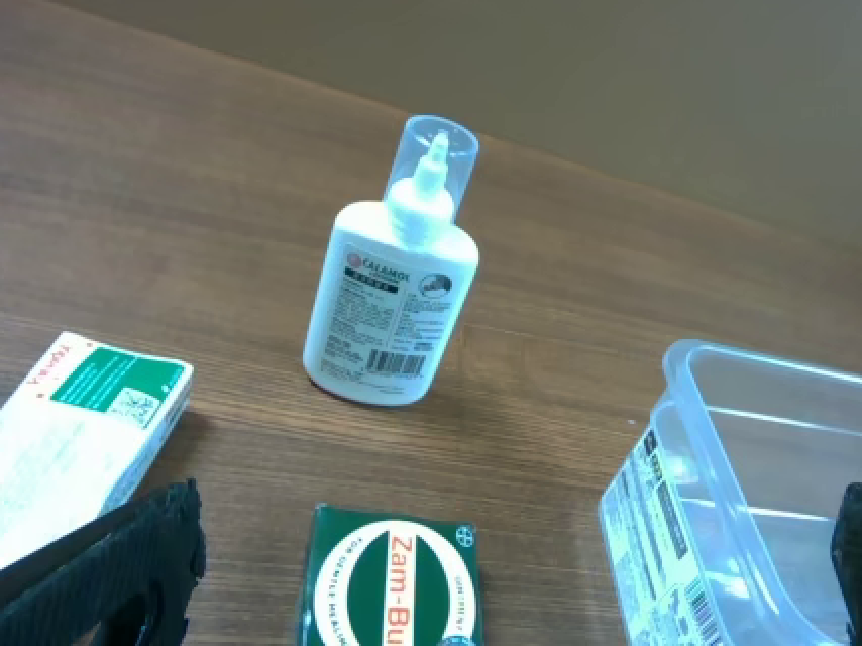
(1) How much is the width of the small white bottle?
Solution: ~2.4 inches
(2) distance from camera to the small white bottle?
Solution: ~10.7 inches
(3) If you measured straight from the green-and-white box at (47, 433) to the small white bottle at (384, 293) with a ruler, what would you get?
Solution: ~4.9 inches
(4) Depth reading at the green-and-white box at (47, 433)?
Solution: ~8.6 inches
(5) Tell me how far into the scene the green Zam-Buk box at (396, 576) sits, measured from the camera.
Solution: ~8.8 inches
